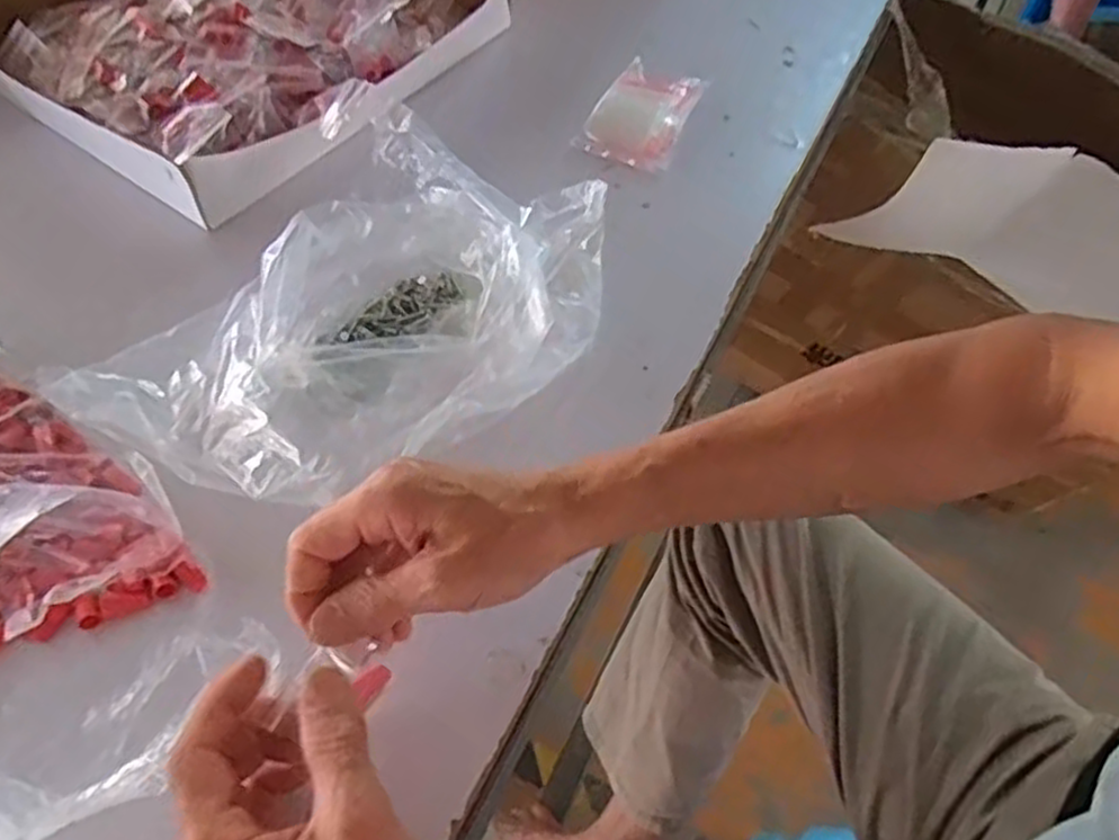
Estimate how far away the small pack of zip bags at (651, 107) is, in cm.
65.4
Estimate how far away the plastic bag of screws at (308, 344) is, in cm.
50.6
